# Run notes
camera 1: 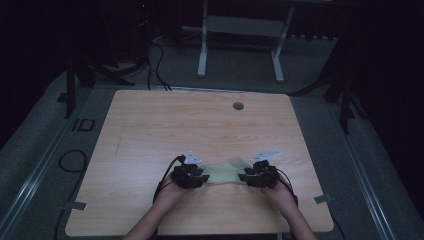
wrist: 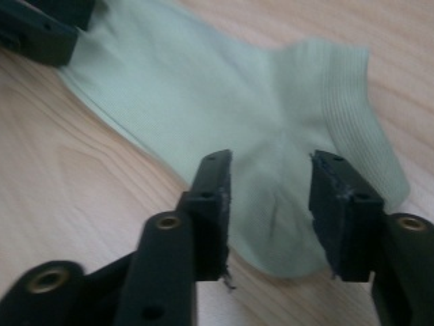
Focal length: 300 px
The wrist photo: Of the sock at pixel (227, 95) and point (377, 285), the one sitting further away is the sock at pixel (227, 95).
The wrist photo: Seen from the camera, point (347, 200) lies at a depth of 6.7 cm.
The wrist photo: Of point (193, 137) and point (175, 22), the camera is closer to point (193, 137).
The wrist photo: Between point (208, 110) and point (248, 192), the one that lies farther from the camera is point (208, 110).
